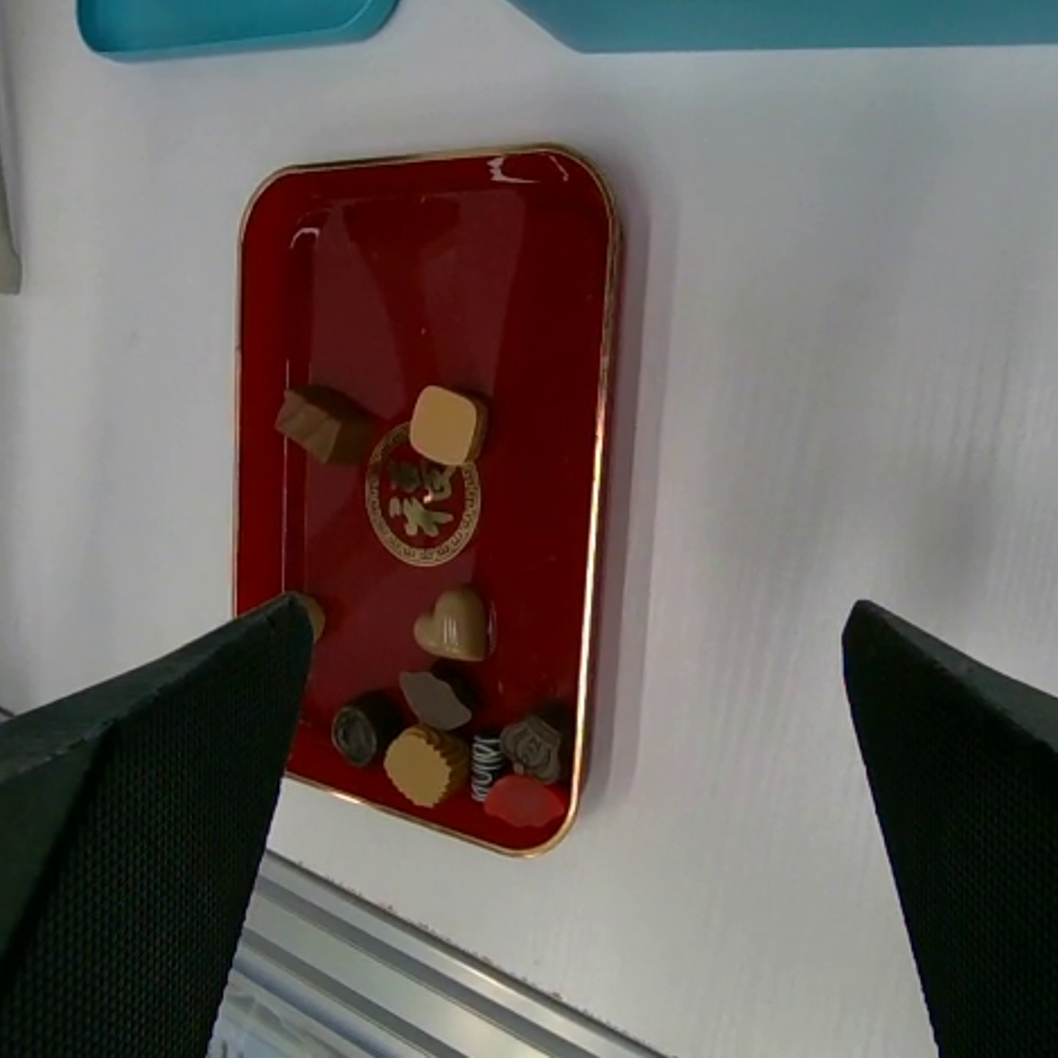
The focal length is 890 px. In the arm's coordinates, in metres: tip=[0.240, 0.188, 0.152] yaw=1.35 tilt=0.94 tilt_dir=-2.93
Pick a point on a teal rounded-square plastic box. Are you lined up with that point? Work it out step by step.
Teal rounded-square plastic box: at (589, 10)
Going straight down, the gripper lands at: (805, 556)
Error right in the picture ≈ -0.055 m
Error up in the picture ≈ 0.160 m
Picture right, in the arm's axes = (cos(yaw), sin(yaw)) = (cos(1.35), sin(1.35)) = (0.219, 0.976)
Picture up, in the arm's axes = (-sin(yaw), cos(yaw)) = (-0.976, 0.219)
Move = error right × picture right + error up × picture up = -0.055 × (0.219, 0.976) + 0.160 × (-0.976, 0.219) = (-0.168, -0.019) m
Target = tip + move = (0.240, 0.188) + (-0.168, -0.019) = (0.072, 0.169) m
Length of the move = √((-0.168)² + (-0.019)²) = 0.169 m
Lined up (within 0.02 m)? 0.169 ≥ 0.02, so no
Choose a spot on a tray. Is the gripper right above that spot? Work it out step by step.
Tray: at (459, 269)
Going straight down, the gripper lands at: (805, 556)
Error right in the picture ≈ -0.128 m
Error up in the picture ≈ 0.098 m
Picture right, in the arm's axes = (cos(yaw), sin(yaw)) = (cos(1.35), sin(1.35)) = (0.219, 0.976)
Picture up, in the arm's axes = (-sin(yaw), cos(yaw)) = (-0.976, 0.219)
Move = error right × picture right + error up × picture up = -0.128 × (0.219, 0.976) + 0.098 × (-0.976, 0.219) = (-0.124, -0.103) m
Target = tip + move = (0.240, 0.188) + (-0.124, -0.103) = (0.116, 0.085) m
Length of the move = √((-0.124)² + (-0.103)²) = 0.161 m
Lined up (within 0.02 m)? 0.161 ≥ 0.02, so no
